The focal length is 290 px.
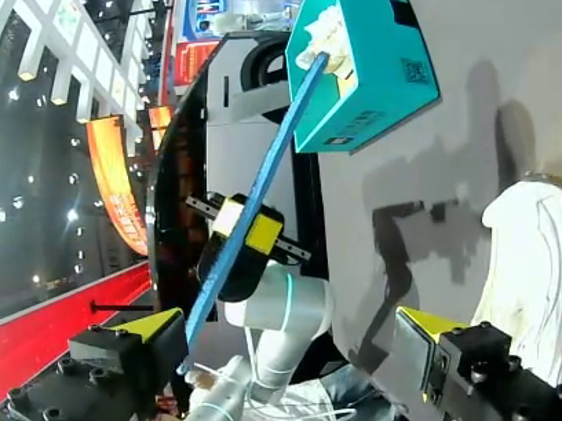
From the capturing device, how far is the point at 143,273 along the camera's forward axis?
6638mm

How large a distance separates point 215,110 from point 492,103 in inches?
104.08

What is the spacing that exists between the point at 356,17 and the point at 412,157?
251 mm

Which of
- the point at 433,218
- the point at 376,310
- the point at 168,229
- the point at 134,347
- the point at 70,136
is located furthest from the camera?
the point at 70,136

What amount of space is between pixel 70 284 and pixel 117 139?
3569 millimetres

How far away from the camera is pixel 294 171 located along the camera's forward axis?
8.977 ft

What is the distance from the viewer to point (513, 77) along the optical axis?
0.226 m

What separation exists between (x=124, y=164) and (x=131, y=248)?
6.558 feet

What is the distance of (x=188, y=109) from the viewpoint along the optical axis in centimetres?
257.4

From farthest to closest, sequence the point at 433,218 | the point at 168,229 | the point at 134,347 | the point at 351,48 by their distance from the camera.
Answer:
the point at 168,229
the point at 433,218
the point at 351,48
the point at 134,347

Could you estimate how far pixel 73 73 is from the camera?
5101 mm

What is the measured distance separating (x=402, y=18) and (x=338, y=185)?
0.521 meters

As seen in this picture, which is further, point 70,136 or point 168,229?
point 70,136

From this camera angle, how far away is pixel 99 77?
5.891 meters

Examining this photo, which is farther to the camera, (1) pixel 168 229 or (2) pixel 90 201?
(2) pixel 90 201

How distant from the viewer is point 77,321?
499.1 centimetres

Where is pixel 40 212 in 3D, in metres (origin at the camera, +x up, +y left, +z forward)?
(-0.047, 5.055, 4.604)

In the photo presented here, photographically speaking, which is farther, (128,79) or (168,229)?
(128,79)

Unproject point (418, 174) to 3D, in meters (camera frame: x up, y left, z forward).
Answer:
(0.062, -0.230, 0.452)

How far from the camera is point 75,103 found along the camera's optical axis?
5368 mm

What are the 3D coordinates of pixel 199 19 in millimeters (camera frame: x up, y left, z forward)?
(4713, 2067, 5923)

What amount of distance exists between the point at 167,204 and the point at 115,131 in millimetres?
4857

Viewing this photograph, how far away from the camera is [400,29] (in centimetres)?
35.9
